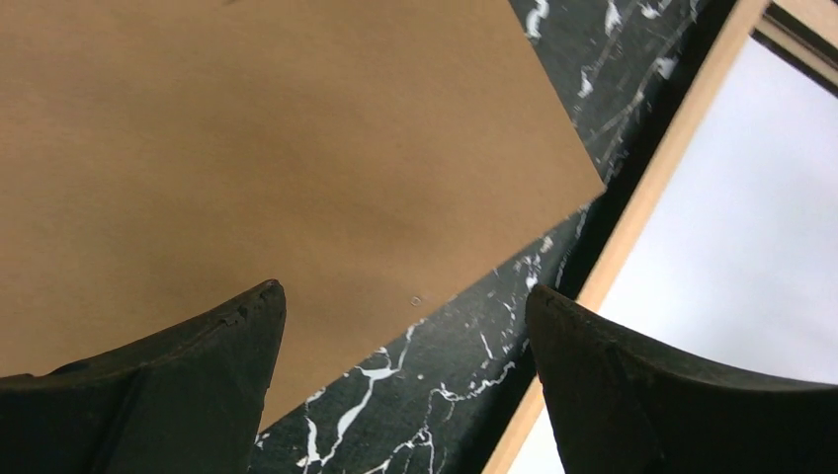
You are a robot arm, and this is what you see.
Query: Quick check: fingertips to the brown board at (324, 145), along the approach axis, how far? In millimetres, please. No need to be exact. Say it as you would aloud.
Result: seventy-nine millimetres
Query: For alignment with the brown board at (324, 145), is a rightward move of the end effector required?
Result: nope
